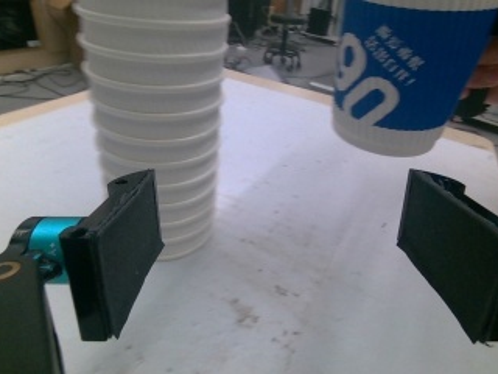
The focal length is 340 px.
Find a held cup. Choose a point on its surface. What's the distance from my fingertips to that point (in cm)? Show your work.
Where the fingertips would meet: at (279, 209), depth ≈ 11.4 cm
Held cup: at (406, 80), depth ≈ 14.7 cm
Forward = object depth − fingertip depth = 14.7 − 11.4 = 3.3 cm
Right of the fingertips ≈ 5.9 cm
Down from the fingertips ≈ -5.4 cm
Distance = √(forward² + right² + down²) = √(3.3² + 5.9² + (-5.4)²) = 8.7 cm
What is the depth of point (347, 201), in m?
0.32
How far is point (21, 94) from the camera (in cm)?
198.6
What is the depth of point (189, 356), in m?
0.18
